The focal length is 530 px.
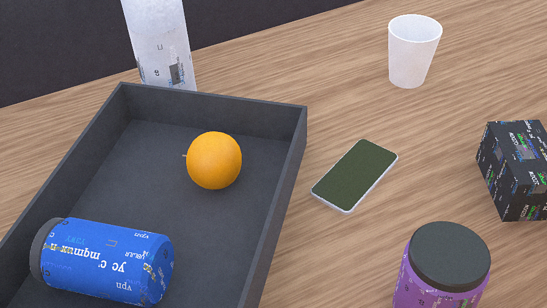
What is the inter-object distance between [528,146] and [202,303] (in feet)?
1.53

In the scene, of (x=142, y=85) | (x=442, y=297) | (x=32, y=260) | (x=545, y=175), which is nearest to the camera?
(x=442, y=297)

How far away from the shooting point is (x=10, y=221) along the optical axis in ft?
2.40

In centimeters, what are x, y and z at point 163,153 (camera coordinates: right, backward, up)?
(-16.9, -81.5, 0.1)

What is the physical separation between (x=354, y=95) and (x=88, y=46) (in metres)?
0.56

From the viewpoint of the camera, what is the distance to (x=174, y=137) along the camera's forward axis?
840 millimetres

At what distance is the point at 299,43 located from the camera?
1027 millimetres

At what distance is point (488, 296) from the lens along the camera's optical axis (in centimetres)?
62.6

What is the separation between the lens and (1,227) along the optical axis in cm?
72.5

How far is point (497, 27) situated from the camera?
1046 millimetres

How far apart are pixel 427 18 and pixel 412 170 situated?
0.28 meters

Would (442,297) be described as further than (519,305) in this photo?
No

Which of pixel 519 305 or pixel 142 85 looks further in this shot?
pixel 142 85

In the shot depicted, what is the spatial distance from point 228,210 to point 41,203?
0.790 feet

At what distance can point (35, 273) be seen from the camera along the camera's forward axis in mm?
609

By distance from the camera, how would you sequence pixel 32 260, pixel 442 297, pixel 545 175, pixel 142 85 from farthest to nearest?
pixel 142 85, pixel 545 175, pixel 32 260, pixel 442 297

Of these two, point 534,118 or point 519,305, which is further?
point 534,118

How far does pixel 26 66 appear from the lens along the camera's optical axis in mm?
1056

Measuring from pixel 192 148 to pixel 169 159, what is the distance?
10.1cm

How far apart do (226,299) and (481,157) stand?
1.367 feet

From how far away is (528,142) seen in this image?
0.70 m

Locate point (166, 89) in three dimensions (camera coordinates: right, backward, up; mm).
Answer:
(-164, -812, 99)

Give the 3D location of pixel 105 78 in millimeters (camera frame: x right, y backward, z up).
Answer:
(-307, -965, 138)
